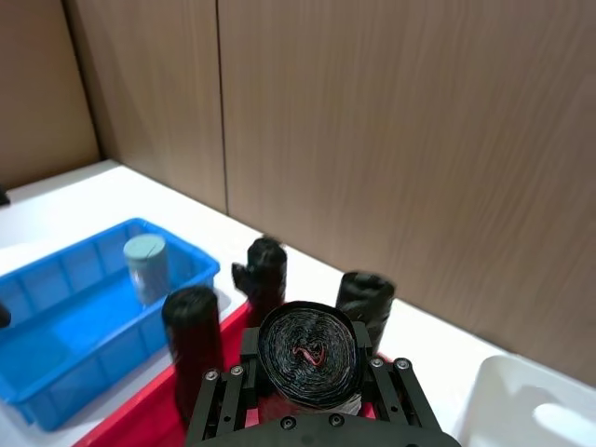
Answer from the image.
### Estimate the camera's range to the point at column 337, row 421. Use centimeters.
10.6 centimetres.

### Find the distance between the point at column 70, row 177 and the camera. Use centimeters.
76.7 centimetres.

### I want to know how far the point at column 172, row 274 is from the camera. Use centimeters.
50.9 centimetres.

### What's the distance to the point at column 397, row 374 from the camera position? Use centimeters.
13.7 centimetres.

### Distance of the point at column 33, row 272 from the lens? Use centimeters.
43.4 centimetres.

